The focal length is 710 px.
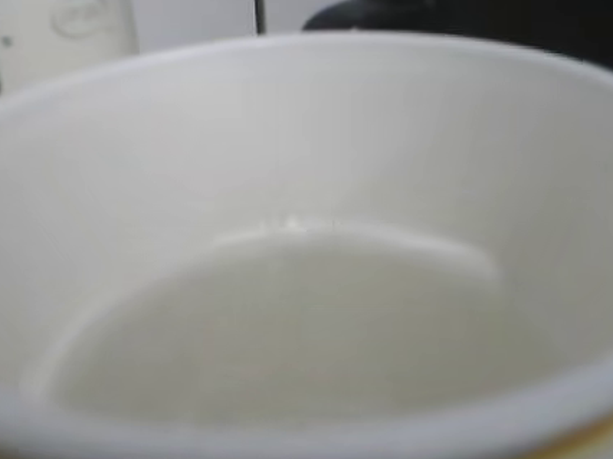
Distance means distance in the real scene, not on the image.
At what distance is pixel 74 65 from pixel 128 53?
0.011m

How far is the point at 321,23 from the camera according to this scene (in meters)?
0.149

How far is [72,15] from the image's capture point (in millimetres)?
111

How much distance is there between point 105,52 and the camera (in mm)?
116

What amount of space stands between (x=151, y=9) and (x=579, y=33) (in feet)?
0.679

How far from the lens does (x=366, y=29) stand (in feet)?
0.504

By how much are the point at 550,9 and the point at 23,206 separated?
0.383ft

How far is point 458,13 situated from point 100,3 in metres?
0.077

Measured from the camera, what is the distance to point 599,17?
15.1 cm

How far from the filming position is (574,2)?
0.149 meters

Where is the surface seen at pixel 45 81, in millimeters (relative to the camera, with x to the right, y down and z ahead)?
(-41, -23, 112)

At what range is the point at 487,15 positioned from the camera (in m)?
0.150

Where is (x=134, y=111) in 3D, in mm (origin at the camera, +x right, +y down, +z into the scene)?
(-21, -14, 85)

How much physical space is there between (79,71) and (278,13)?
0.221 m

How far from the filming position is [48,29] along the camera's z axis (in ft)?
0.360

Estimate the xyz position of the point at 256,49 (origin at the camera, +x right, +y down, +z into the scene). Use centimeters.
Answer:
(-0.6, -2.3, 9.0)

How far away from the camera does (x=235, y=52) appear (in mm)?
89
